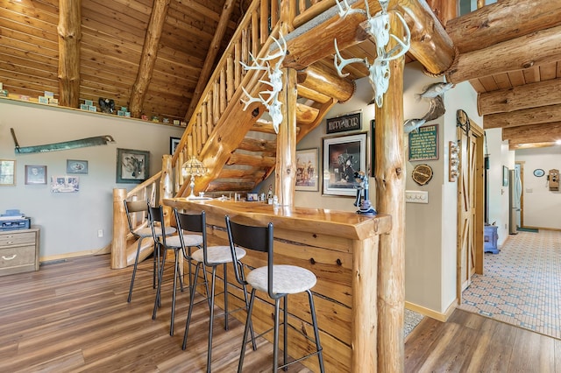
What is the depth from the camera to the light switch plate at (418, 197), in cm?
279.5
